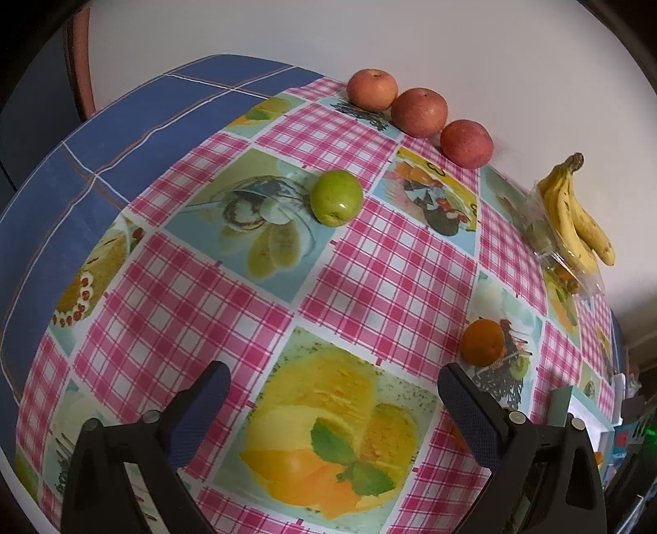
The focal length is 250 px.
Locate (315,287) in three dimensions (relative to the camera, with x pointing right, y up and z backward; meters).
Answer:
(-0.011, 0.001, -0.170)

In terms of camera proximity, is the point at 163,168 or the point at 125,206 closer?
the point at 125,206

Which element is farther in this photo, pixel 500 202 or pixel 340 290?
pixel 500 202

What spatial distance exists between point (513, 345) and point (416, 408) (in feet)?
0.42

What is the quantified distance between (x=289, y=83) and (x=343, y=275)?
33.4 cm

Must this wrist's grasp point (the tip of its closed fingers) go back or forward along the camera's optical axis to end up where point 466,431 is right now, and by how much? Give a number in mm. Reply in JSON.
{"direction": "back", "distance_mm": 57}

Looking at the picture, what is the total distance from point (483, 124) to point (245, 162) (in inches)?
14.71

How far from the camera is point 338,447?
0.434ft

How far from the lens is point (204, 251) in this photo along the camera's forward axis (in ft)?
0.52

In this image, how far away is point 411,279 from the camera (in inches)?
7.56

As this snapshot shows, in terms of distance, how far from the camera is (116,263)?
13.6cm

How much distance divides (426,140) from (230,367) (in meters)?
0.37

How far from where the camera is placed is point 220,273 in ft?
0.51

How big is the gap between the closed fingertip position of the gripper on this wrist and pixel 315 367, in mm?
25

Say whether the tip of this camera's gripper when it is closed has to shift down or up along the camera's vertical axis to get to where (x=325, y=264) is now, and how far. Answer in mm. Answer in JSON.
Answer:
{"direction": "up", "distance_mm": 52}

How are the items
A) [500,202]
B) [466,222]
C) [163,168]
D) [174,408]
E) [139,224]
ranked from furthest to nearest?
[500,202] > [466,222] > [163,168] > [139,224] > [174,408]

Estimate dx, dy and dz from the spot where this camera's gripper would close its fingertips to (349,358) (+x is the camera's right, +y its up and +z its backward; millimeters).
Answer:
(11, -9, -26)

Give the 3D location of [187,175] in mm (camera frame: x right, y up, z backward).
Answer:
(-128, 100, -179)

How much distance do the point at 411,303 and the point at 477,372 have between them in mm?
84

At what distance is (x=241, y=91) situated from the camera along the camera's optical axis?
255 mm

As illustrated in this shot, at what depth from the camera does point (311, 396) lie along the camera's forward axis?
0.464ft

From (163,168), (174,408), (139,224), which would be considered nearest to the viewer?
(174,408)

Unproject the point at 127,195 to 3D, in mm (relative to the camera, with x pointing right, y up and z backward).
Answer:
(-181, 83, -157)

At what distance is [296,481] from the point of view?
4.63 inches

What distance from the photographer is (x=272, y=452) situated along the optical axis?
122mm

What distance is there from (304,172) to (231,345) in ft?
0.52

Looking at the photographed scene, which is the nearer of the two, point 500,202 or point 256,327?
point 256,327
